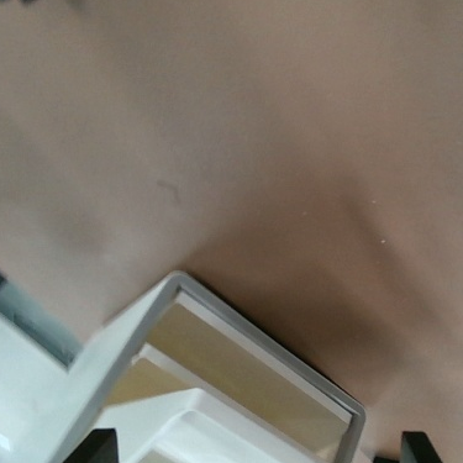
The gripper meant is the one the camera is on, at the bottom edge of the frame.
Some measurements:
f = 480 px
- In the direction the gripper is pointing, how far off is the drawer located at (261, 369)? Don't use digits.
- Three hundred sixty-three millimetres.
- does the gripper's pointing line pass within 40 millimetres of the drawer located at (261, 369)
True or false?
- False.
